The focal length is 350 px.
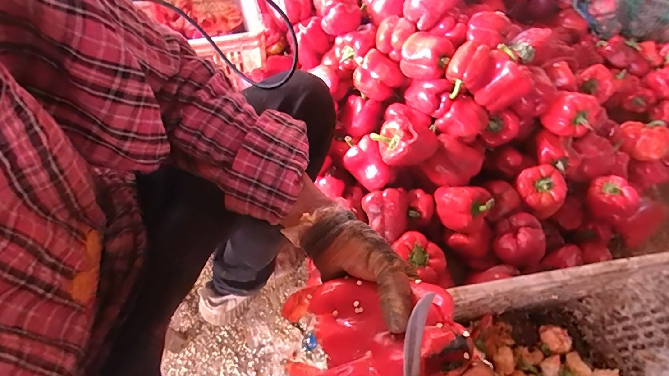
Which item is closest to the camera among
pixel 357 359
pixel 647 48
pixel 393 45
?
pixel 357 359

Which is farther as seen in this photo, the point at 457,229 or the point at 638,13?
the point at 638,13

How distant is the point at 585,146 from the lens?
81.4 centimetres

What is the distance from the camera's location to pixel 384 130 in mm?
716

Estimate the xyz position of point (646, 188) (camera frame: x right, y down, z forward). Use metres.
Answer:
(0.852, 0.002, 0.947)

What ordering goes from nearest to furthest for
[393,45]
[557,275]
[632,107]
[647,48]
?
[557,275] < [393,45] < [632,107] < [647,48]

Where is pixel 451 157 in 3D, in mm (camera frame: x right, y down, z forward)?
(239, -62, 705)

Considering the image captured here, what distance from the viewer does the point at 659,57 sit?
122.2 centimetres

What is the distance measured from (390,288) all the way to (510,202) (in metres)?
0.559

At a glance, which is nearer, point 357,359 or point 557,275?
point 357,359

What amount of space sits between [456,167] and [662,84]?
900 mm

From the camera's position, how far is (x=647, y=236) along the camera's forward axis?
836mm

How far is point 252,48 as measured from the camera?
814 millimetres

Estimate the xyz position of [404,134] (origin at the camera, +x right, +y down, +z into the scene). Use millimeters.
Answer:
(138, -105, 682)

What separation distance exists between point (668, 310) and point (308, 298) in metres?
0.643

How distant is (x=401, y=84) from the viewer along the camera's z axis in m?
0.797

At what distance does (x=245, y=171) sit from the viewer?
1.094 feet

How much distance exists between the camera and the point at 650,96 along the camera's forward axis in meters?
1.081

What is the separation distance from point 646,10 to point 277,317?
1.479m

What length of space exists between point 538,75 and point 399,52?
290mm

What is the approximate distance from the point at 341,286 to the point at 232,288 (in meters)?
0.438

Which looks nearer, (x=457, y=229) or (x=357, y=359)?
(x=357, y=359)

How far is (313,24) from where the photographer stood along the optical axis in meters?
0.826
